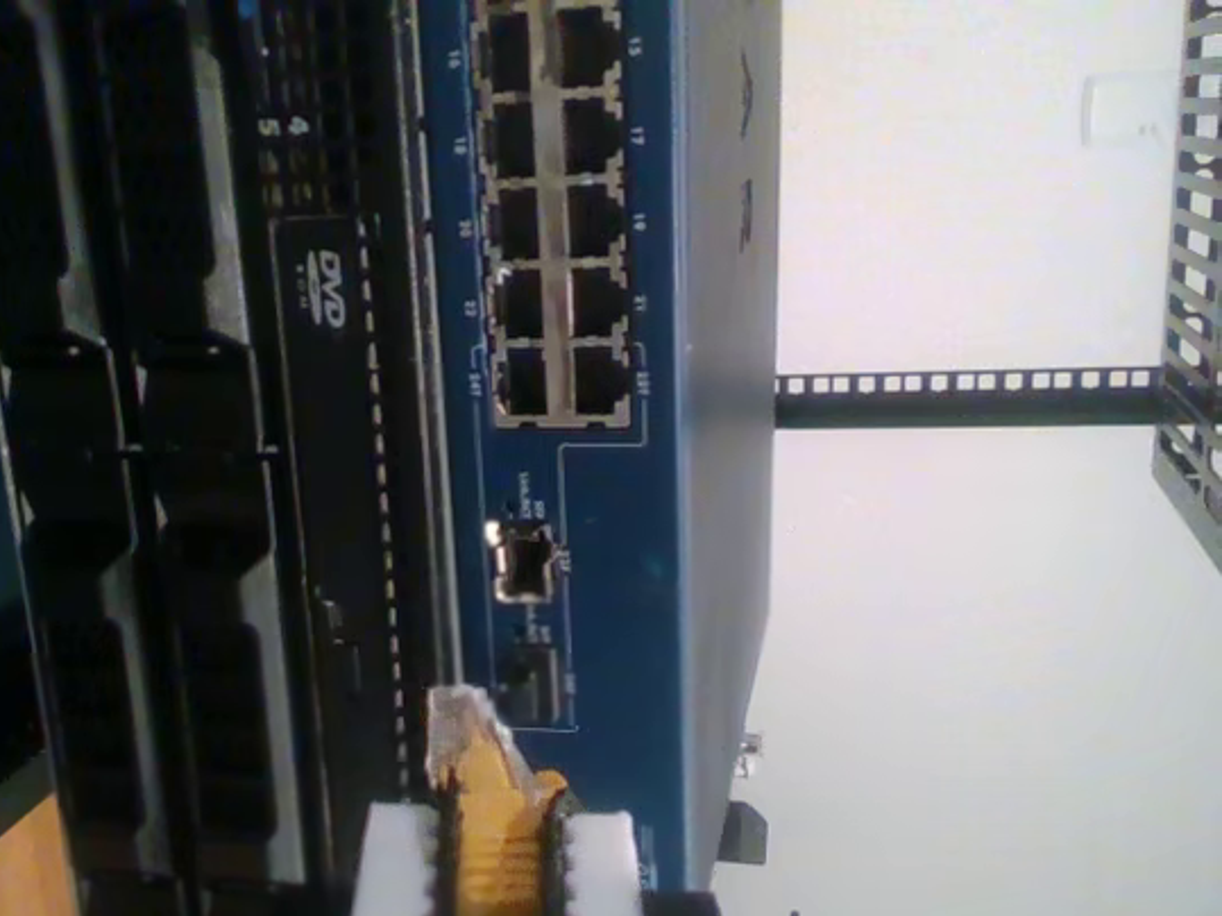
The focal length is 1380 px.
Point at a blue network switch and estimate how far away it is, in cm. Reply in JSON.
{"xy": [604, 130], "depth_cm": 23.6}
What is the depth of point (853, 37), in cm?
227.6
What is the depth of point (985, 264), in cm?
237.9
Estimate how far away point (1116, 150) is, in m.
2.298
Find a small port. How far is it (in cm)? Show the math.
Pixel: (524, 549)
Opposite edges: (521, 520), (521, 601)
Size in the image = 601 - 520 = 81 px
True size ≈ 1.6 cm
Depth = focal length * true size / size in the image = 1380 * 1.6 / 81 = 27.3 cm
